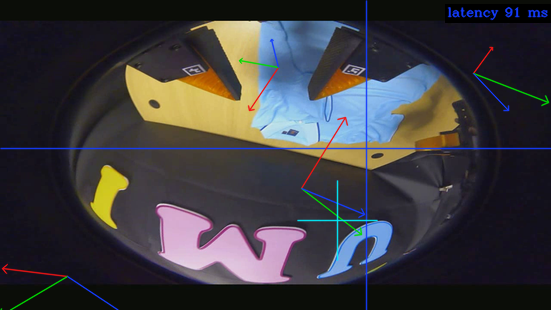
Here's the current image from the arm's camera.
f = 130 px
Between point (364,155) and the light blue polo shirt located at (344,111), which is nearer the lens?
The light blue polo shirt located at (344,111).
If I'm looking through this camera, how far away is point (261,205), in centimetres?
30.6 cm.
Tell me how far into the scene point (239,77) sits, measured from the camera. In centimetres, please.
25.1 cm.
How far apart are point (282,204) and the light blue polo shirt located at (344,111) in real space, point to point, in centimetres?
32.8 cm.
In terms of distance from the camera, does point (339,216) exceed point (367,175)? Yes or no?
No.
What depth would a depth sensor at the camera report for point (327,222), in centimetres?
29.4 cm.
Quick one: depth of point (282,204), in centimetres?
32.4 cm.
